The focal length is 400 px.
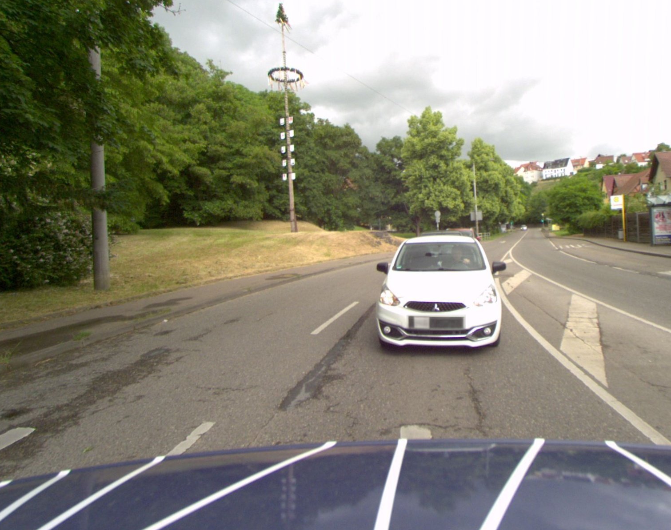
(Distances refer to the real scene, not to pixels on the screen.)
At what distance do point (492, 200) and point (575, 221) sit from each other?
12907 mm

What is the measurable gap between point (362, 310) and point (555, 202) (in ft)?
156

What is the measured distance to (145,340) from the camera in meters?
7.52

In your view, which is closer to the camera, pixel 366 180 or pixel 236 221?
pixel 236 221

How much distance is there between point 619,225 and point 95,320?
3435 cm

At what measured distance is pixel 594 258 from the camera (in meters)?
18.3

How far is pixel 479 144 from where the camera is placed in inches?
2247

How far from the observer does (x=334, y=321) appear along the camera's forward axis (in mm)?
7981

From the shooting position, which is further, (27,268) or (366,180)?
(366,180)

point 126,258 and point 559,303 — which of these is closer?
point 559,303

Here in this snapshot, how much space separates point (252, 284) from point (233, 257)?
18.5 ft

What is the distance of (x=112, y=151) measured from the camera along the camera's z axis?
373 inches

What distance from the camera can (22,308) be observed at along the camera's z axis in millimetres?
10023

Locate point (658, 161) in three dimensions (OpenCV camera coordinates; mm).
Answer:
(41504, -13165, 44962)

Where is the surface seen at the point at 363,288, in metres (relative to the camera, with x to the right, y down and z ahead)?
(0.92, 0.70, 12.22)

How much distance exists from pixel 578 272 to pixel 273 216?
38.6 m

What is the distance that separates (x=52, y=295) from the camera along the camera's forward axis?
38.0 feet

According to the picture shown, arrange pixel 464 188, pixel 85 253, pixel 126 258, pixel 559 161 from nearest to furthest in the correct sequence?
1. pixel 85 253
2. pixel 126 258
3. pixel 559 161
4. pixel 464 188

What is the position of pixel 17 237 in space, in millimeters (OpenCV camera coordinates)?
(-8185, -788, 12267)

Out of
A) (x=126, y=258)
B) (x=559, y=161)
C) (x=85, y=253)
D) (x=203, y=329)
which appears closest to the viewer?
(x=203, y=329)

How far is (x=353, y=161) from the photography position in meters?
66.8

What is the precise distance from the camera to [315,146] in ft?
160

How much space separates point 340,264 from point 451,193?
25538mm
